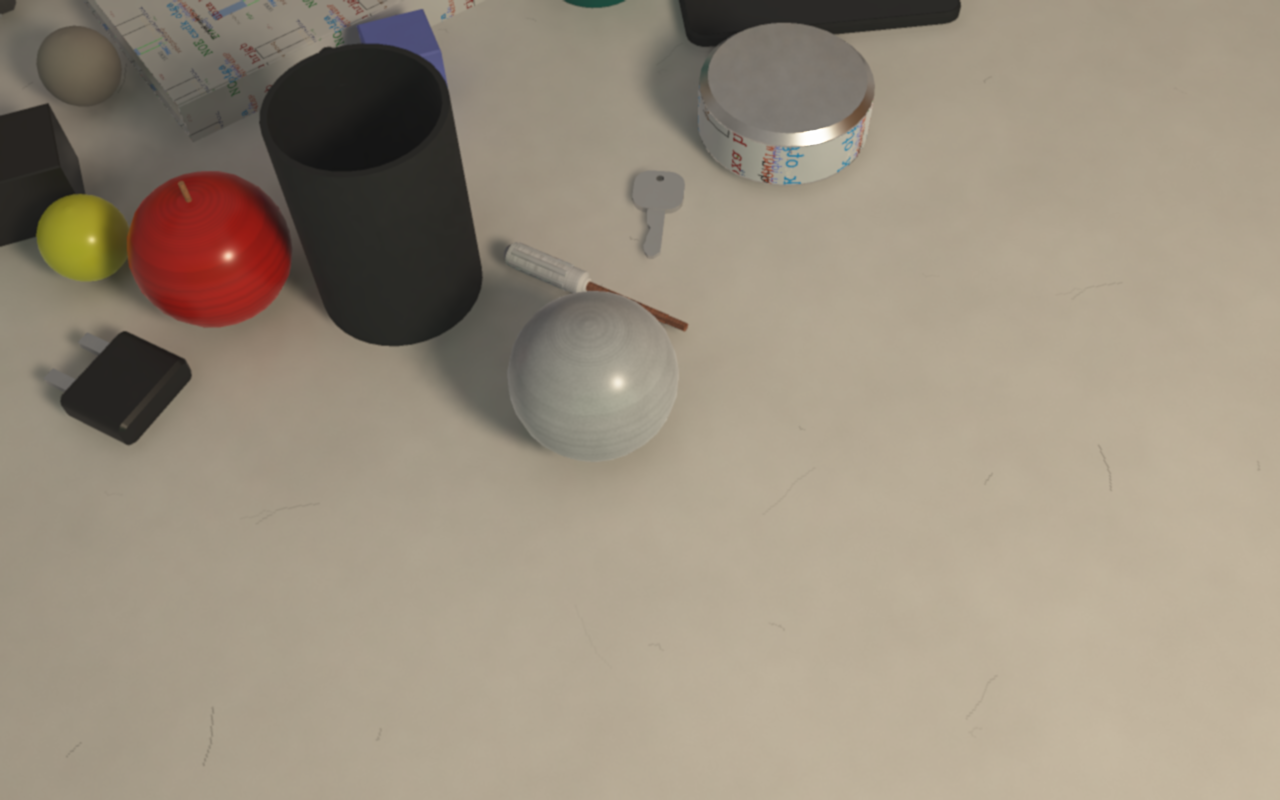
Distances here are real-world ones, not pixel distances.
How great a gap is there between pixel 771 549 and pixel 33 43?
490 millimetres

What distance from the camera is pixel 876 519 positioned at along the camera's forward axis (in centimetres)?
51.9

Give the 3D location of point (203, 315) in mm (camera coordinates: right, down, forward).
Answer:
(-188, -36, 546)

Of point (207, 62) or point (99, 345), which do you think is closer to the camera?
point (99, 345)

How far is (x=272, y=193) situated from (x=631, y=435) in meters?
0.246

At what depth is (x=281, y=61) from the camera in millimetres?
643

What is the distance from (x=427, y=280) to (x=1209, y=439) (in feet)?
1.110

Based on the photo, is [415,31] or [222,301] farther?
[415,31]

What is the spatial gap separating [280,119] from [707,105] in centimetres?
20.3

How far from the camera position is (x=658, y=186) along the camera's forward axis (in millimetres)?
617

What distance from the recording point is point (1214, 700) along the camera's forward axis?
0.474 metres

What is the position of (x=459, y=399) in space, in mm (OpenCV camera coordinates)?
(-79, 0, 554)

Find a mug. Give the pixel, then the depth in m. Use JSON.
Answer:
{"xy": [385, 217], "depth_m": 0.502}

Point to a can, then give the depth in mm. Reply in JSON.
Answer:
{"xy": [785, 104], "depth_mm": 602}

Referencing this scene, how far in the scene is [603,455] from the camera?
19.87 inches

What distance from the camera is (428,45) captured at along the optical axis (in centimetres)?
62.9

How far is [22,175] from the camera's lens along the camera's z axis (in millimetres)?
580

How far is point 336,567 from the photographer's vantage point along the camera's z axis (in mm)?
510
